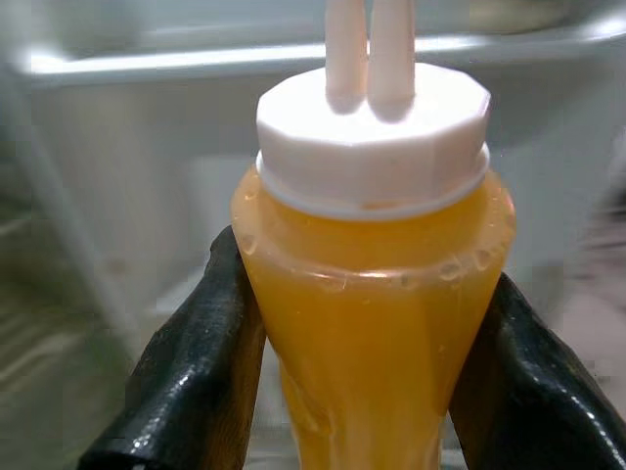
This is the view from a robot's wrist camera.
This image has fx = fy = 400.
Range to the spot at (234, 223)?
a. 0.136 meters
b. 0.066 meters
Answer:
b. 0.066 meters
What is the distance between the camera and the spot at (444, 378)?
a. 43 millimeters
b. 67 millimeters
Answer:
b. 67 millimeters
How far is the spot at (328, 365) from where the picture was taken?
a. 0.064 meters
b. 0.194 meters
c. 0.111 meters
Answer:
a. 0.064 meters
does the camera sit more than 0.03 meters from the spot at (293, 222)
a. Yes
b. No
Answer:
a. Yes
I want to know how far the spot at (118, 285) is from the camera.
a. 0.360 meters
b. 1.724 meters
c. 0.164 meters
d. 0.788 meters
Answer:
a. 0.360 meters
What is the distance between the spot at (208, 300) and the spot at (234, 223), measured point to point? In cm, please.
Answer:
1.3 centimeters
